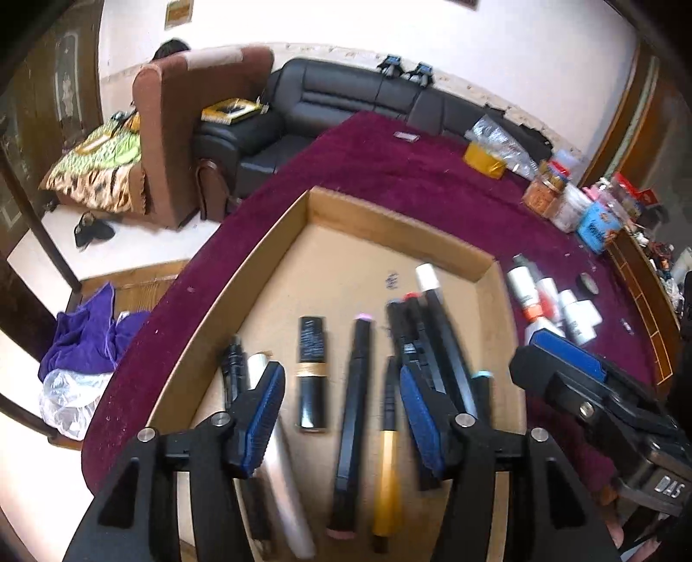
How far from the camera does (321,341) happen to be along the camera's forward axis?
0.541 ft

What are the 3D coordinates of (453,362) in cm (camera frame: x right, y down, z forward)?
(7.9, 4.6, 17.3)

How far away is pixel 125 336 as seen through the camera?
1.236 feet

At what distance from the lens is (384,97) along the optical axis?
1.14m

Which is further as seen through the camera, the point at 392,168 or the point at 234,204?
the point at 234,204

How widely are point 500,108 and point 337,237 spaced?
1.77 meters

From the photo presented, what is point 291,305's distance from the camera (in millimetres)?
199

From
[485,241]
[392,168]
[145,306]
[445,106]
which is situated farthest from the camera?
[445,106]

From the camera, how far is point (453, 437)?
68mm

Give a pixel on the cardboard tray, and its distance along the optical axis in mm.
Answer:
(268, 260), 202 mm

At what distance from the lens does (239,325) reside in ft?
0.58

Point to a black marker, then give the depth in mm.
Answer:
(356, 389), 155 mm

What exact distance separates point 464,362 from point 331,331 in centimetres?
10.0

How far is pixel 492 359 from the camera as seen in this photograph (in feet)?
0.63

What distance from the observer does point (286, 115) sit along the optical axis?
4.014 feet

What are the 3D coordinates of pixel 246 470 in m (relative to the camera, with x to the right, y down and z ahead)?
(-0.028, 0.050, 0.061)

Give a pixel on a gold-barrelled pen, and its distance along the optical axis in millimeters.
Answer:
(387, 458), 135 millimeters

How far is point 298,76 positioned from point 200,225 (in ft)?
3.37

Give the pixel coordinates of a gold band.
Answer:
(312, 372)

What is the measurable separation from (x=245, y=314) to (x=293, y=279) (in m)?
0.05

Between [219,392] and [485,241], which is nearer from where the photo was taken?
[219,392]
